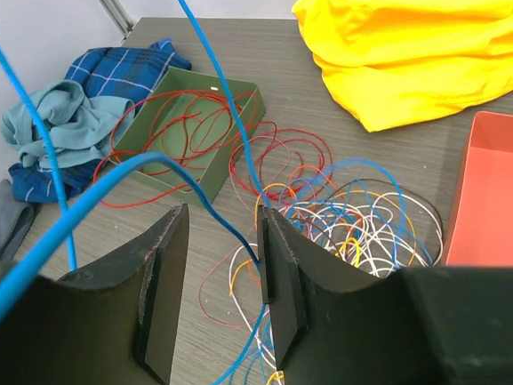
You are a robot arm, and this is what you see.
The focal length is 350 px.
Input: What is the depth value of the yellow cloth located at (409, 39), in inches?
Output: 18.0 inches
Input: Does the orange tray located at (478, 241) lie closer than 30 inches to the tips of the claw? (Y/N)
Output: Y
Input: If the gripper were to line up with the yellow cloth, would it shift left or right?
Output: right
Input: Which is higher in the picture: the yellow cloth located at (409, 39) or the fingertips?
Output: the yellow cloth located at (409, 39)
